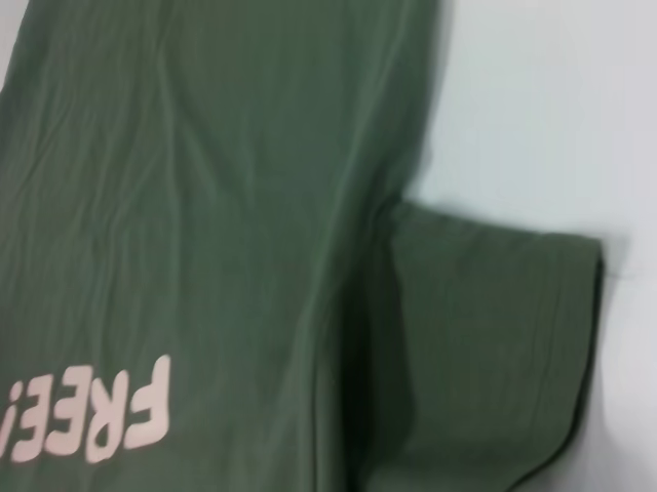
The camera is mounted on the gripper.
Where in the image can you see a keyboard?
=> not in the image
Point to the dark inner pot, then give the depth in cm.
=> dark inner pot not found
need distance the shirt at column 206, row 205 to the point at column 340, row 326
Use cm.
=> 13.5 cm
